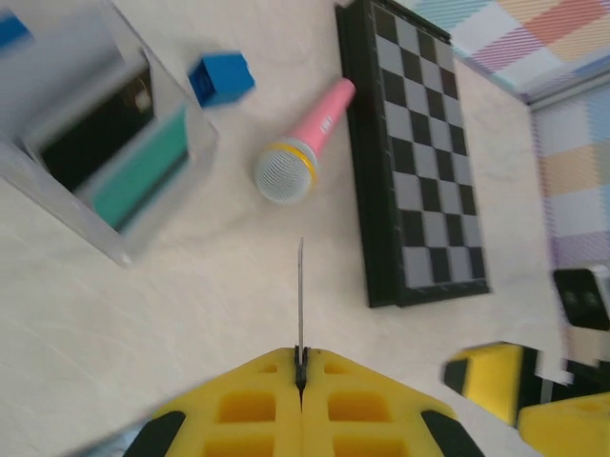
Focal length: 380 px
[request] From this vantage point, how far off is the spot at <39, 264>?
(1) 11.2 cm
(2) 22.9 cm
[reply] 2
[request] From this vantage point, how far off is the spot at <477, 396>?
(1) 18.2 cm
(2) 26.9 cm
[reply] 2
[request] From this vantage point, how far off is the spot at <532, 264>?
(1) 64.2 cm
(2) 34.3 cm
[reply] 1
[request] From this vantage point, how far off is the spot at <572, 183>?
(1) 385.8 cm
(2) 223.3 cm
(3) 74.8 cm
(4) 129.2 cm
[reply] 3
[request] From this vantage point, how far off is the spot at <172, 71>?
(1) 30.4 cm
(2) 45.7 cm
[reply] 1
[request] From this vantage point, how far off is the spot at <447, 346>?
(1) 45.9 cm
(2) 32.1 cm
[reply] 1
